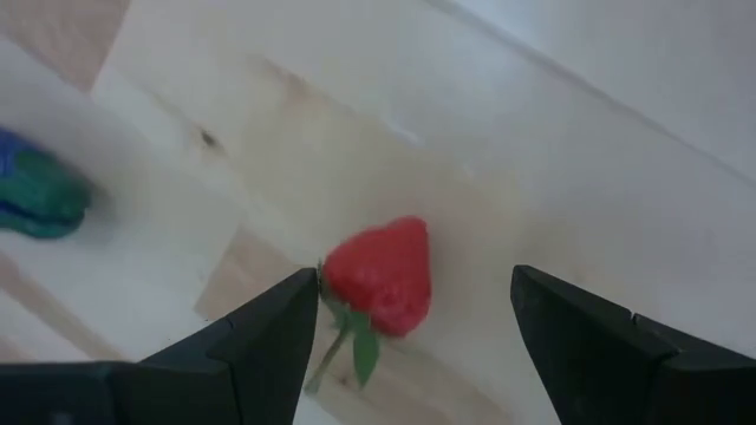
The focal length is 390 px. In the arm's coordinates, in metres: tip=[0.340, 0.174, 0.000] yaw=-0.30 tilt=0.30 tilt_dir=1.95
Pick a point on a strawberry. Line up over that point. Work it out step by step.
Strawberry: at (376, 266)
Going straight down, the gripper lands at: (416, 279)
Gap right in the picture ≈ -0.009 m
Gap up in the picture ≈ 0.006 m
Picture right, in the arm's axes = (cos(yaw), sin(yaw)) = (cos(-0.30), sin(-0.30)) = (0.955, -0.296)
Picture up, in the arm's axes = (-sin(yaw), cos(yaw)) = (0.296, 0.955)
Move = gap right * picture right + gap up * picture up = -0.009 * (0.955, -0.296) + 0.006 * (0.296, 0.955) = (-0.007, 0.008) m
Target = tip + move = (0.340, 0.174) + (-0.007, 0.008) = (0.333, 0.182) m
Length of the move = sqrt((-0.007)^2 + 0.008^2) = 0.011 m
Already lined up (within 0.02 m)? 0.011 < 0.02, so yes
